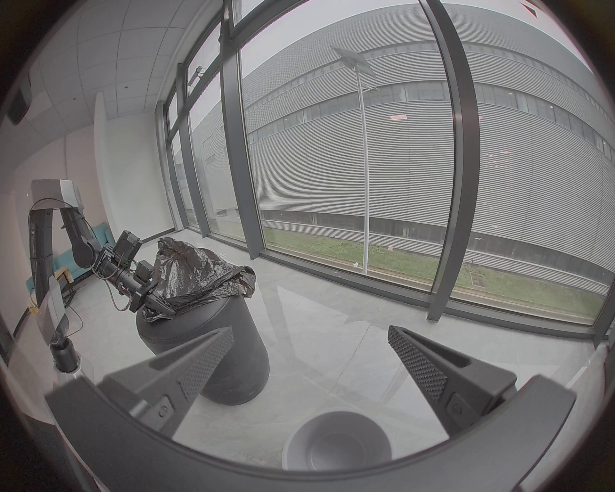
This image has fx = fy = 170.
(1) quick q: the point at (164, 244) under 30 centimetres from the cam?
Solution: no
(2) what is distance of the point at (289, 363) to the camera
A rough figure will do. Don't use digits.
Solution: sixty-one centimetres
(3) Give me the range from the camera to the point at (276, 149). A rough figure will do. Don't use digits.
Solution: one hundred five centimetres
